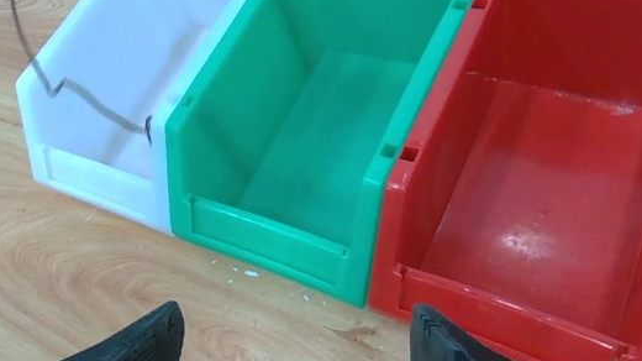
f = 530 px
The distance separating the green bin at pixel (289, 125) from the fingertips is 22.3 cm.
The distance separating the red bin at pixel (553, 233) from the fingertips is 18.2 cm.
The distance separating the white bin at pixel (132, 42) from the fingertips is 30.2 cm.
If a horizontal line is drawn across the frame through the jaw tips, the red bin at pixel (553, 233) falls above it.
